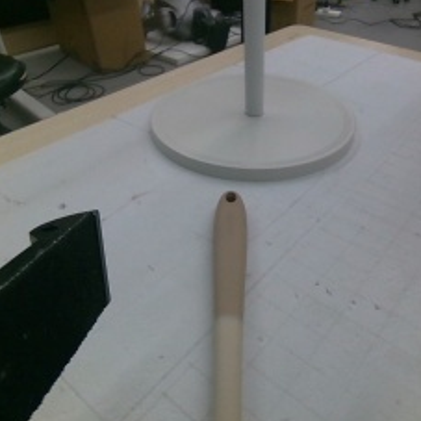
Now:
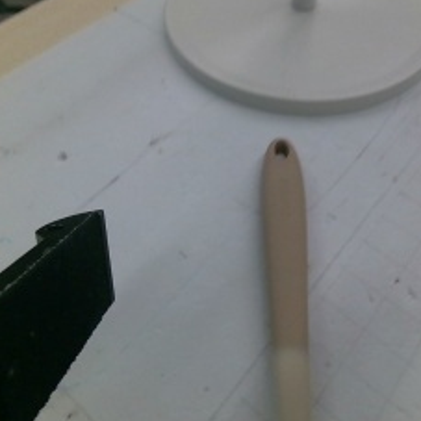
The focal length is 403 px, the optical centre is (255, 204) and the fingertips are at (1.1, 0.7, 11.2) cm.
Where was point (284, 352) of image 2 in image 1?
[223, 318]
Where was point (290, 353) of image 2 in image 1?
[228, 319]
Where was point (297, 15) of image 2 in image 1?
[249, 119]
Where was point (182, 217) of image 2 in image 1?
[152, 244]
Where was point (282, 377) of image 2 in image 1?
[221, 337]
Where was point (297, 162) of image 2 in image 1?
[243, 206]
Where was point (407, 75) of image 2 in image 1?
[328, 152]
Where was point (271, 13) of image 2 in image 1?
[230, 118]
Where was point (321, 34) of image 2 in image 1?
[266, 129]
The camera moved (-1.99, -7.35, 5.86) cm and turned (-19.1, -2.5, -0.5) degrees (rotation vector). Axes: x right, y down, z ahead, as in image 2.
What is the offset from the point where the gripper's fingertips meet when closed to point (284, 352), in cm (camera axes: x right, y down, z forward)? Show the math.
Same point in image 1: (223, 318)
Lens distortion: small
With the camera's turn undone = (223, 318) rotated by (19.1, 2.5, 0.5) degrees = (241, 180)
Shift in y = 180 - 352 = -172 px
Pixels from centre = 180 - 204 = -24 px
Depth = (focal length · move down - pixels from centre · move ahead) / shift = (403 · (-7.35) - (-24) · 5.86) / (-172) = (-2962.05 - (-140.64)) / (-172) = -2821.41 / (-172) = 16.4 cm
Right of the camera = (x - centre x) · depth / focal length = (284 - 255) · 16.4 / 403 = 1.2 cm
Down from the camera = (y - centre y) · depth / focal length = (352 - 204) · 16.4 / 403 = 6.0 cm
Offset = (right, down, depth) - fingertips = (1.2, 6.0, 16.4) - (1.1, 0.7, 11.2) = (0.1, 5.3, 5.2) cm
If I closed now, would that point be between the fingertips? no
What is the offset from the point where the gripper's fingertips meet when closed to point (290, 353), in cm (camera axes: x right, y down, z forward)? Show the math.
Same point in image 1: (228, 319)
Lens distortion: small
With the camera's turn undone = (228, 319) rotated by (19.1, 2.5, 0.5) degrees = (246, 181)
Shift in y = 181 - 353 = -172 px
Pixels from centre = 181 - 204 = -23 px
Depth = (focal length · move down - pixels from centre · move ahead) / shift = (403 · (-7.35) - (-23) · 5.86) / (-172) = (-2962.05 - (-134.78)) / (-172) = -2827.27 / (-172) = 16.4 cm
Right of the camera = (x - centre x) · depth / focal length = (290 - 255) · 16.4 / 403 = 1.4 cm
Down from the camera = (y - centre y) · depth / focal length = (353 - 204) · 16.4 / 403 = 6.1 cm
Offset = (right, down, depth) - fingertips = (1.4, 6.1, 16.4) - (1.1, 0.7, 11.2) = (0.3, 5.4, 5.2) cm
If I closed now, would that point be between the fingertips? no
